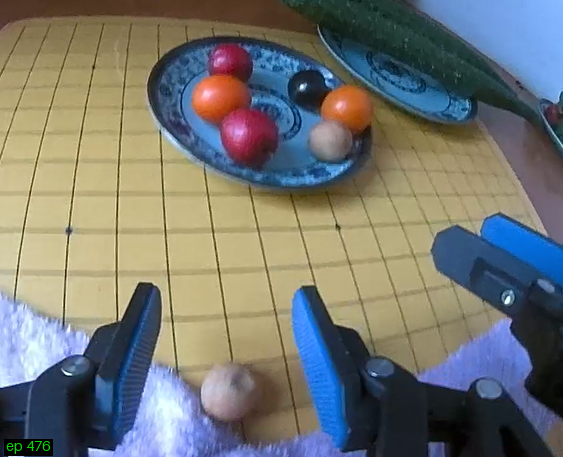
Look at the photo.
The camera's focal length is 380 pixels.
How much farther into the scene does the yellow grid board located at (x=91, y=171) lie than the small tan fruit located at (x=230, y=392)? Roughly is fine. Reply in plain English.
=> 5cm, approximately.
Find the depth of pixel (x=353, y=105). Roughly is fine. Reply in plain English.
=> Its depth is about 22cm.
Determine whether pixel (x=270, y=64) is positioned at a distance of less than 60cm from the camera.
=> Yes.
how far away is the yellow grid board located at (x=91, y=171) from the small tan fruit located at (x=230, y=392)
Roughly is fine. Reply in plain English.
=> approx 13cm
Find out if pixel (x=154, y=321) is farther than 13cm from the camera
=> No.
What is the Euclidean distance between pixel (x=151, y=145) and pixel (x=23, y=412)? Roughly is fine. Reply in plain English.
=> It's about 17cm.
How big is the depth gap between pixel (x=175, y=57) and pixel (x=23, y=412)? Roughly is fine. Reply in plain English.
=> 17cm.
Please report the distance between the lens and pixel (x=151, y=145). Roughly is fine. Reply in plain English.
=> Pixel (x=151, y=145) sits about 20cm away.
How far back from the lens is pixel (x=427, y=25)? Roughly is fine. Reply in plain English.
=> 32cm from the camera.
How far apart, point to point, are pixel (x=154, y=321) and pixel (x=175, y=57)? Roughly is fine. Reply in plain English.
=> Approximately 19cm.
